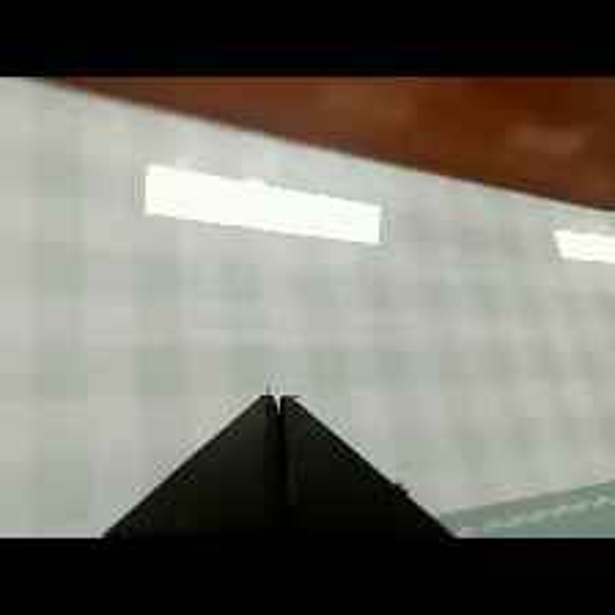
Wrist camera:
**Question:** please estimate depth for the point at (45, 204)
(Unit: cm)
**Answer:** Approximately 49.2 cm

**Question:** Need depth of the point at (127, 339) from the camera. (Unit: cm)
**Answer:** Approximately 48.9 cm

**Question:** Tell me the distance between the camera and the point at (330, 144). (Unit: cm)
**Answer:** Approximately 67.4 cm

